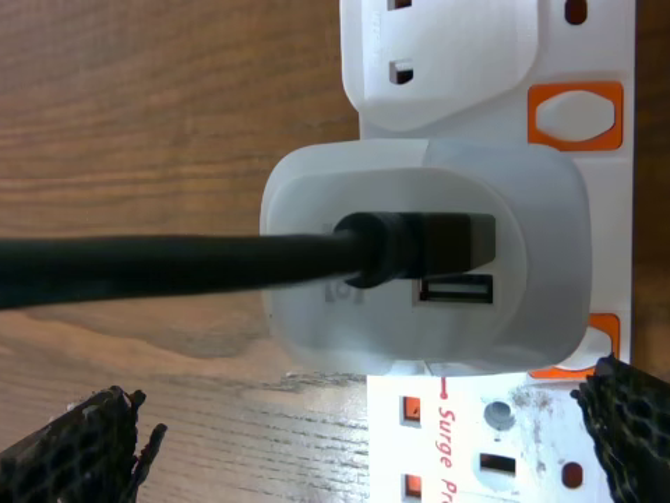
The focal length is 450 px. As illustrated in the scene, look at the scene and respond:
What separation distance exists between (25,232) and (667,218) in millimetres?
258

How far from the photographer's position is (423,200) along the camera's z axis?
0.270 ft

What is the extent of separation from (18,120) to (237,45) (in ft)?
0.41

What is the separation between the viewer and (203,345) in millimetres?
181

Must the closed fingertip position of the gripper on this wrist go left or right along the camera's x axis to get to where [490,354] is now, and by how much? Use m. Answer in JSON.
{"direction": "right", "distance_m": 0.027}

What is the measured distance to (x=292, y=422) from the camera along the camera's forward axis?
0.549ft

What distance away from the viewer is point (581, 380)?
0.348 ft

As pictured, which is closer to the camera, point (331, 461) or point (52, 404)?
point (331, 461)

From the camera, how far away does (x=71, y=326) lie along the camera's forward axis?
0.21 metres

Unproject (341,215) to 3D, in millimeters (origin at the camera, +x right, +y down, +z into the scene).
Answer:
(1, -7, 91)

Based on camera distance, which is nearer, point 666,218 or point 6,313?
point 666,218

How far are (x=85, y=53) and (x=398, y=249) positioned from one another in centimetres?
20.3

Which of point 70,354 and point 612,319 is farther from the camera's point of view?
point 70,354

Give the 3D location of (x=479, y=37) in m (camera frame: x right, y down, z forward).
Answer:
(0.033, -0.049, 0.102)

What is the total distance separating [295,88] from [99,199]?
0.339ft

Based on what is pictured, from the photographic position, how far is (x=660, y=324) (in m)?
0.12

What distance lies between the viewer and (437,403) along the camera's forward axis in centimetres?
11.8

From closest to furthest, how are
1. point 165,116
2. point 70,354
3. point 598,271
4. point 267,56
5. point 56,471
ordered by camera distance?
1. point 56,471
2. point 598,271
3. point 267,56
4. point 165,116
5. point 70,354

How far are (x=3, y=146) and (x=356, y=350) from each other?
22.1 centimetres

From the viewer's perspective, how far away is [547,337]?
8.0 centimetres

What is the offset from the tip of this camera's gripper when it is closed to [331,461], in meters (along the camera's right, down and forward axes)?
(-0.003, 0.041, 0.067)

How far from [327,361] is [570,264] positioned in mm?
51

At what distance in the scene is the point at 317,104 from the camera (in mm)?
153

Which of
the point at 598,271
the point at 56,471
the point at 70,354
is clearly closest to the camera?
the point at 56,471

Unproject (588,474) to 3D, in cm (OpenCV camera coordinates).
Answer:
(4.7, 4.1, 8.2)

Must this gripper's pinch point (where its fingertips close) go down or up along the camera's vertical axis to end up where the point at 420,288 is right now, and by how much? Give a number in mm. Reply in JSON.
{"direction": "up", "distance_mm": 27}

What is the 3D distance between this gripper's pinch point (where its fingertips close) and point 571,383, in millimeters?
56
